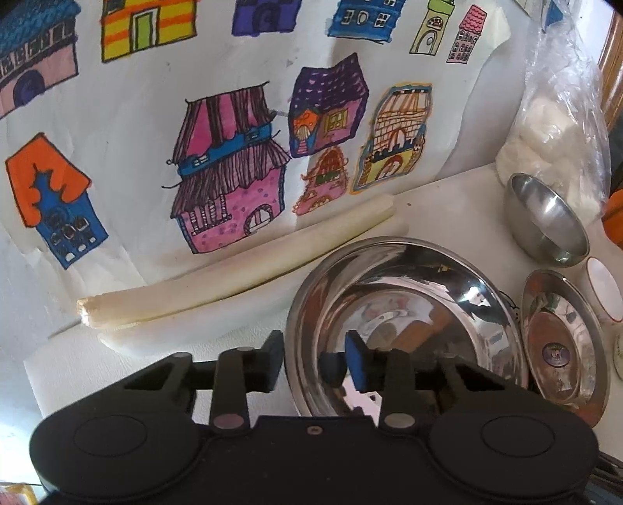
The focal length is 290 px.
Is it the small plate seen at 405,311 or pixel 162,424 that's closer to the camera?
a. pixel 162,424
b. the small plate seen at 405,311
a.
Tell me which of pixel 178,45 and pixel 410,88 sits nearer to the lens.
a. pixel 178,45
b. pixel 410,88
a.
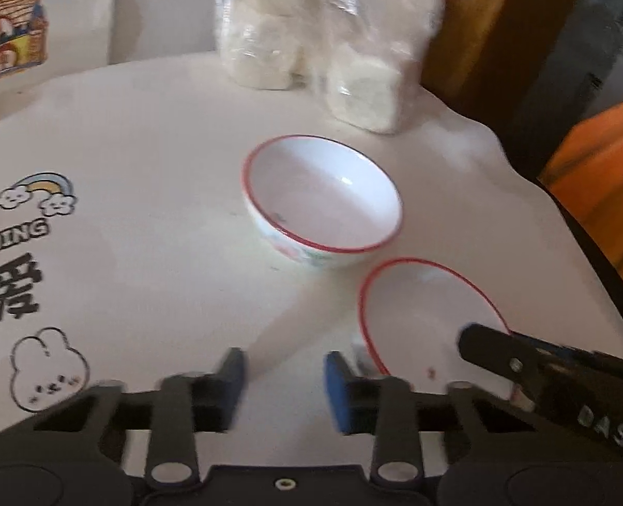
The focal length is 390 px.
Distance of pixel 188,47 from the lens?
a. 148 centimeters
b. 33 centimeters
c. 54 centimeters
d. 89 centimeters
b.
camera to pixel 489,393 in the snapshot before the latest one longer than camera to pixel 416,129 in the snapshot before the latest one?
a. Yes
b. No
b.
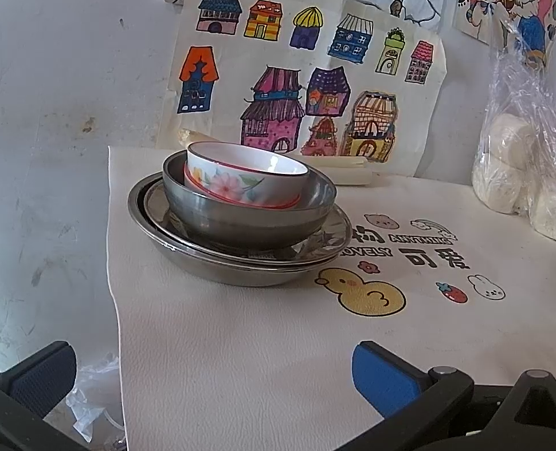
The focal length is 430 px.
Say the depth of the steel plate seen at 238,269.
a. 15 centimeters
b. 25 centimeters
b.
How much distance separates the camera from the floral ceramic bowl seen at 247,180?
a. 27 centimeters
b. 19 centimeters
a.
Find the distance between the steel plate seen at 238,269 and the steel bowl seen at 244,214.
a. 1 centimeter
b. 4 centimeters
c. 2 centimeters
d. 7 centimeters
b.
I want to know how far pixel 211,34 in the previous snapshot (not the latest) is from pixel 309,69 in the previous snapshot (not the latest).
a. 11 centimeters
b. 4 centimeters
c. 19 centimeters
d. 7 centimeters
a.
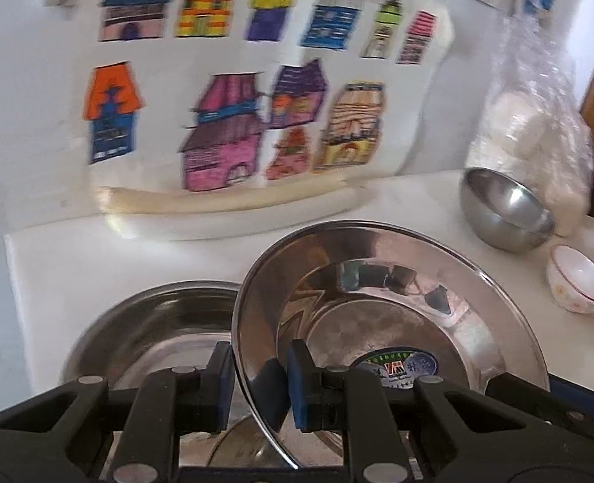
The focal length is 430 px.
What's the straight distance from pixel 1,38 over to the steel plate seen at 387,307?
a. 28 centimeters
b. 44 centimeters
a.
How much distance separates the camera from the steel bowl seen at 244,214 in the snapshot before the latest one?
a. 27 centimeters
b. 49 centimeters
a.
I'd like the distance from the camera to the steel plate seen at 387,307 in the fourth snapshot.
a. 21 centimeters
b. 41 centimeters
a.
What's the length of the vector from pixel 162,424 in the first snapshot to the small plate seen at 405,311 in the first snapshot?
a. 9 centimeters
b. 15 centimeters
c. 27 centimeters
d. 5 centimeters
b.
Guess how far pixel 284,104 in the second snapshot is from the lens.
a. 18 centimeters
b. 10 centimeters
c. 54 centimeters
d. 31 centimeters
d.
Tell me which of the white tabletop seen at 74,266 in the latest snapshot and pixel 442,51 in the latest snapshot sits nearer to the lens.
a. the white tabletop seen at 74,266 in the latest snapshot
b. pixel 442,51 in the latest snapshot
a.
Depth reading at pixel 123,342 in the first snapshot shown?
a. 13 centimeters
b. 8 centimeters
a.
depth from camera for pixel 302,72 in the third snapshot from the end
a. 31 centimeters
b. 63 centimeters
a.
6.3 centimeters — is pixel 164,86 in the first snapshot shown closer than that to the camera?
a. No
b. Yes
a.
